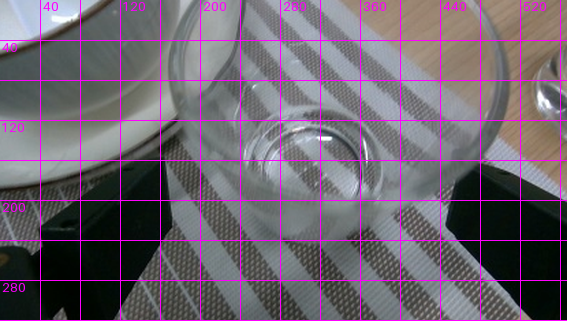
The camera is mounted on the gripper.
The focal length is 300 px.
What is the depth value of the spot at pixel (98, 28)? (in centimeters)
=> 9.1
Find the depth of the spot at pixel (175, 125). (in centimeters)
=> 14.2
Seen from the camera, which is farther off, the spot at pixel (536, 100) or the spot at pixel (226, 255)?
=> spot at pixel (536, 100)
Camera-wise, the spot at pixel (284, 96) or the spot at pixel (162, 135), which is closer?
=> spot at pixel (162, 135)
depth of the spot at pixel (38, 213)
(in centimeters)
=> 14.0
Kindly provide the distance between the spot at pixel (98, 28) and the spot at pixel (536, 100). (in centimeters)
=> 19.9
